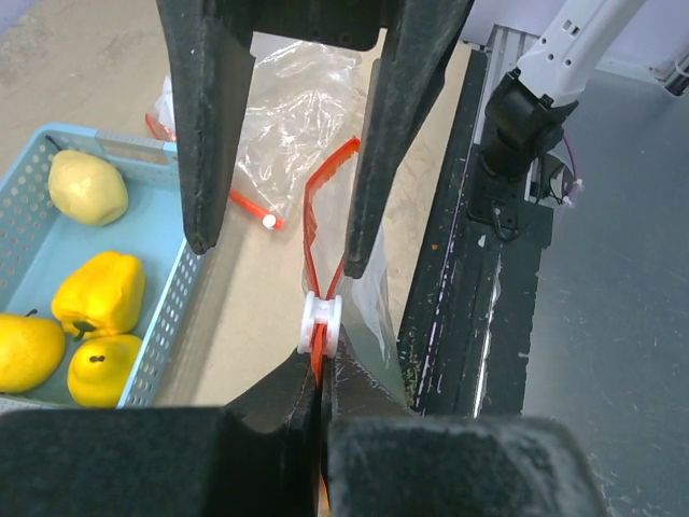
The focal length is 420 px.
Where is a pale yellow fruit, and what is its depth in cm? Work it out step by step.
Position in the image: (87, 187)
Endpoints: (78, 221), (98, 158)
Size in pixels = sqrt((98 - 78)^2 + (221 - 158)^2) = 66 px
Real size ≈ 7.5 cm
Depth = focal length * real size / size in pixels = 420 * 7.5 / 66 = 47.7 cm
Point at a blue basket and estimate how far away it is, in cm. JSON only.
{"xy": [44, 245], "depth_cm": 48.8}
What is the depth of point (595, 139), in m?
0.62
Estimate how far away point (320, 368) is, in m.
0.10
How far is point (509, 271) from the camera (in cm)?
51.4
